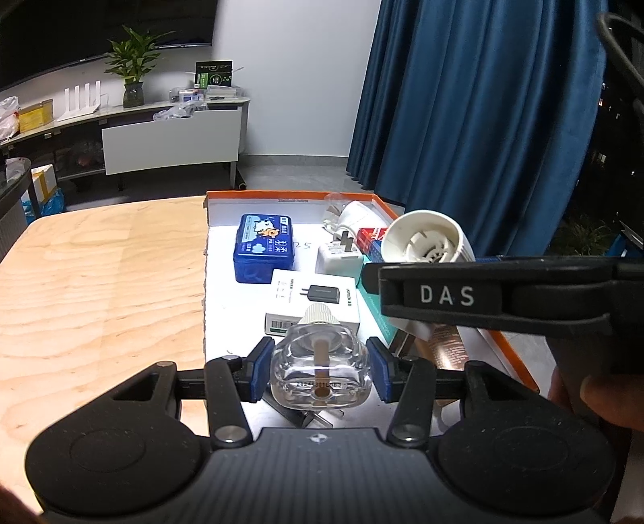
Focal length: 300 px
Q: How far is it from the spot at pixel x=520, y=363 over to the spot at pixel x=282, y=357, in mm? Roughly is fine.
A: About 191 mm.
Q: Where along the depth axis is the spot at pixel x=282, y=357, counting from the camera, in mm? Roughly is fine.
A: About 135 mm.
Q: What is the distance between the camera and the spot at pixel x=443, y=118, in mm? Roughly is fine.
A: About 1094 mm.
Q: distance from camera to the spot at pixel x=504, y=385, in mm? Roughly is fine.
A: About 78 mm.
Q: In this picture, how far from the camera is the spot at pixel x=239, y=231, in mm? Roughly is fine.
A: About 309 mm.
Q: Tell me the distance between the camera and the spot at pixel x=520, y=363. [mm] Roughly is fine.
A: About 196 mm.
Q: The spot at pixel x=497, y=362 nearer to the lens than the spot at pixel x=413, y=370?
A: Nope.
